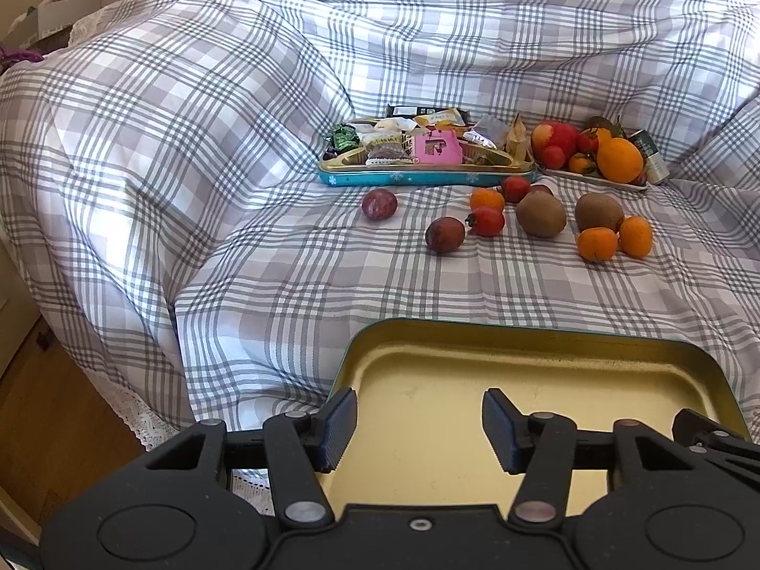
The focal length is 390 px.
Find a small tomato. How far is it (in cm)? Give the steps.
Position in the image: (487, 221)
Endpoints: (466, 222), (505, 222)
Size in pixels = 505 − 466 = 39 px
Physical size ≈ 4.3 cm
Depth = focal length × physical size ÷ size in pixels = 390 × 4.3 ÷ 39 = 43.0 cm
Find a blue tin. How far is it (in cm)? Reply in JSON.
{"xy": [427, 177], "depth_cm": 49.9}
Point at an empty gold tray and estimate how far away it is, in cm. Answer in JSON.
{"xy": [523, 334], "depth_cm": 30.4}
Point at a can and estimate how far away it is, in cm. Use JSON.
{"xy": [650, 156], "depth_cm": 55.7}
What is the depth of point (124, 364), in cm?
36.6
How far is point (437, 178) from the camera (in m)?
0.499
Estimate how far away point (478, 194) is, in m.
0.432
